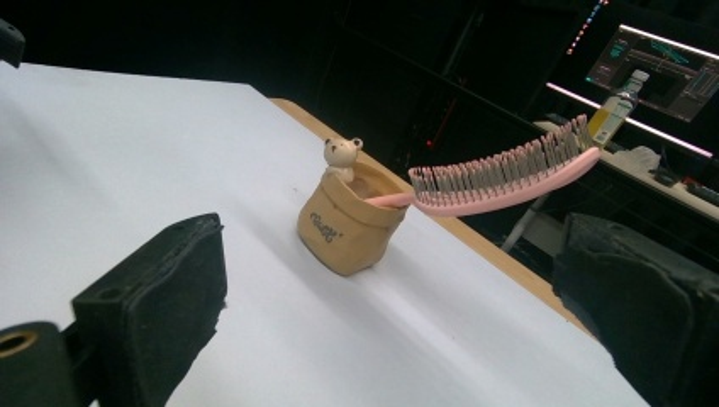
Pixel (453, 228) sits 1.7 ft from the camera.
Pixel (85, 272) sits 0.8 ft from the camera.
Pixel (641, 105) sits 4.3 ft from the camera.
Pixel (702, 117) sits 4.0 ft from the camera.
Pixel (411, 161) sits 6.9 ft from the camera.
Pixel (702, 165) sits 4.1 ft from the camera.
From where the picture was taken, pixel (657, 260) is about 0.2 ft away.
